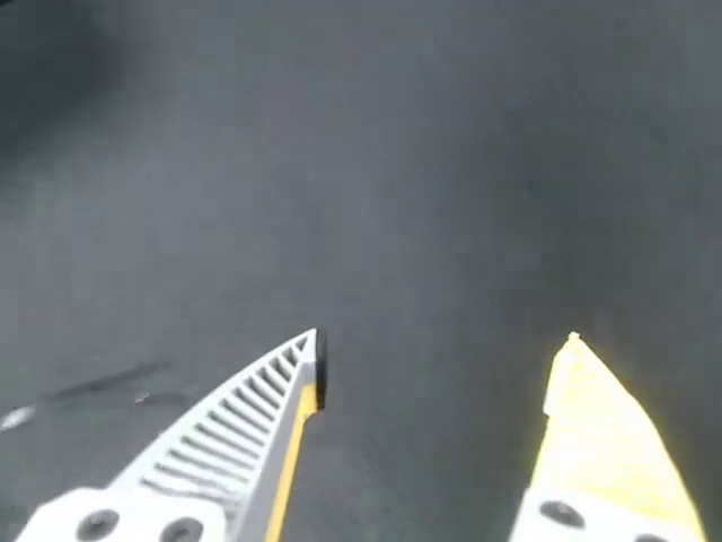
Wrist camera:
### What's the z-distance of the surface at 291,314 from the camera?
26 cm.

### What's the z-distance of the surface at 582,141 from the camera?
26 cm.

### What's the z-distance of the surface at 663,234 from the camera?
26 cm.

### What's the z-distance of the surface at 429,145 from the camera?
26 cm.

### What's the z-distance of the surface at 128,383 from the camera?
26 cm.

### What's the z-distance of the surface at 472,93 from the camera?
26 cm.

